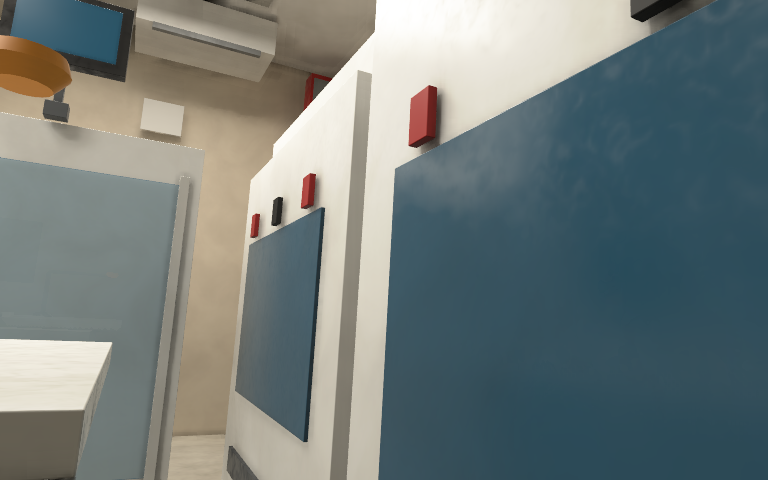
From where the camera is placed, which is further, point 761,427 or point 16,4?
point 16,4

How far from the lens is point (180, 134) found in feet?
12.774

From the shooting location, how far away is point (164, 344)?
2136 mm

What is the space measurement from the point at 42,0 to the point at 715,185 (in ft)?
7.961

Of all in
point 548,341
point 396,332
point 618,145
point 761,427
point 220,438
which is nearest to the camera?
point 761,427

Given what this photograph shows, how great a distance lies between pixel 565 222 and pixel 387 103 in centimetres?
66.4

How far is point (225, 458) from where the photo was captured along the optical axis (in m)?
2.338

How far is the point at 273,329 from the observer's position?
1.811 m

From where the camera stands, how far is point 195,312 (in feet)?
12.669

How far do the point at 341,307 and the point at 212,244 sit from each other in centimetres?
294.1

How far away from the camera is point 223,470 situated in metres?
2.346

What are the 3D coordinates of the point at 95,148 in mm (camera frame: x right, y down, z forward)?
(-1185, -376, 2126)

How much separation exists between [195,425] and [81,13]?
9.273 feet

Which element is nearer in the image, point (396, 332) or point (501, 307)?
point (501, 307)

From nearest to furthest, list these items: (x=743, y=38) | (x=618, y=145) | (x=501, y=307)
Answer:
1. (x=743, y=38)
2. (x=618, y=145)
3. (x=501, y=307)

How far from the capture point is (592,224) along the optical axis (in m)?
0.596

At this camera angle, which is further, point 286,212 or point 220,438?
point 220,438

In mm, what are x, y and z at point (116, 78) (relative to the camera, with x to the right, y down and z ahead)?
(-1112, -671, 2151)

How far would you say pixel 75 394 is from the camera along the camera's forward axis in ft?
1.512

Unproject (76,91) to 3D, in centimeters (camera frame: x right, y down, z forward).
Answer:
(-218.9, -105.7, 368.6)

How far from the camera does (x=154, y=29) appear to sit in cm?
336.6

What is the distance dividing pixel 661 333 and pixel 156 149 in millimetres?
2184

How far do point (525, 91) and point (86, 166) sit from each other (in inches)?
77.10
